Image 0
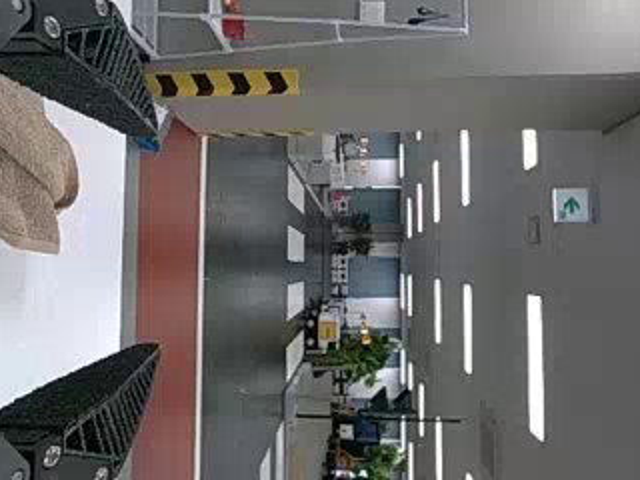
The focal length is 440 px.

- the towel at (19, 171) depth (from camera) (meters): 0.30
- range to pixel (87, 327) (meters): 0.47
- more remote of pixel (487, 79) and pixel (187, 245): pixel (187, 245)
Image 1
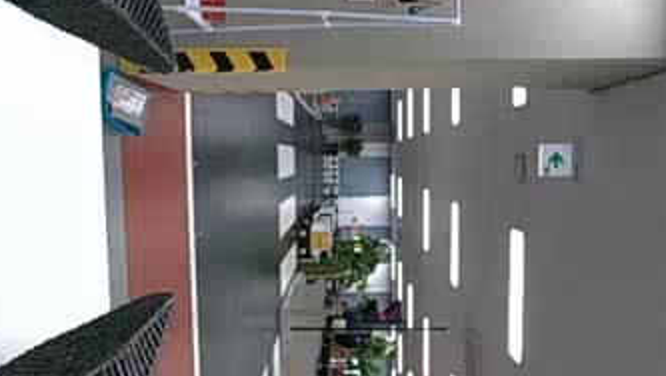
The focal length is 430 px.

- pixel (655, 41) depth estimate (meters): 1.95
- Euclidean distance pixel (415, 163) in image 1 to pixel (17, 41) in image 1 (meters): 10.08
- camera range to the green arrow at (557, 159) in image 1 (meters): 2.94
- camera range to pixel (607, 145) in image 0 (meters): 2.76
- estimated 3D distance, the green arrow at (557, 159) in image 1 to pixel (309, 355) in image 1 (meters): 7.71
